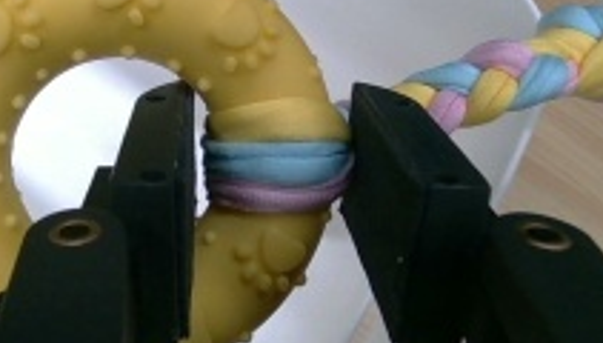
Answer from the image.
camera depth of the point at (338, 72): 29.2 centimeters
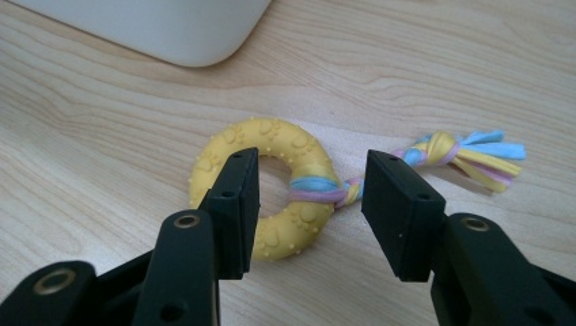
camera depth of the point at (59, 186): 15.7 centimeters
